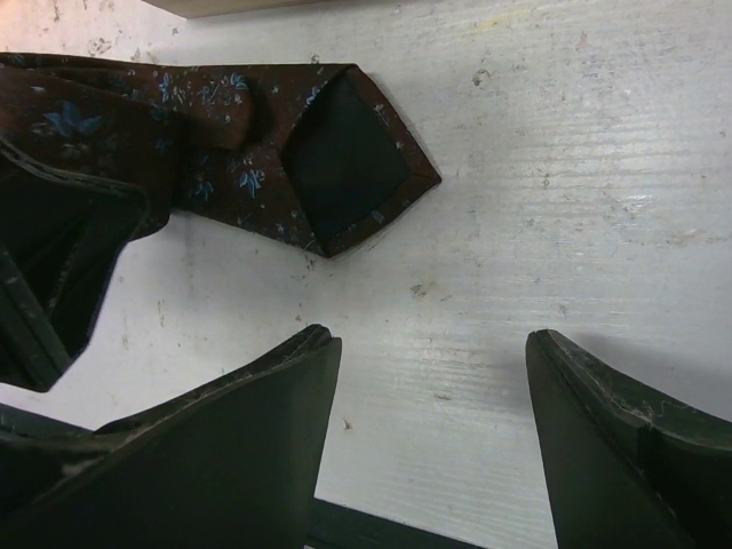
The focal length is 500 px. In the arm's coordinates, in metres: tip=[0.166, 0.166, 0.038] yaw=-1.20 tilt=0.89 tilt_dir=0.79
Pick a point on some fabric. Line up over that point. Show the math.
Fabric: at (273, 148)
Going straight down, the gripper lands at: (479, 315)
Error right in the picture ~ -0.089 m
Error up in the picture ~ 0.066 m
Picture right, in the arm's axes = (cos(yaw), sin(yaw)) = (cos(-1.20), sin(-1.20)) = (0.362, -0.932)
Picture up, in the arm's axes = (-sin(yaw), cos(yaw)) = (0.932, 0.362)
Move = error right * picture right + error up * picture up = -0.089 * (0.362, -0.932) + 0.066 * (0.932, 0.362) = (0.029, 0.107) m
Target = tip + move = (0.166, 0.166) + (0.029, 0.107) = (0.195, 0.273) m
Distance to move = sqrt(0.029**2 + 0.107**2) = 0.111 m
Already lined up (within 0.02 m)? 0.111 >= 0.02, so no
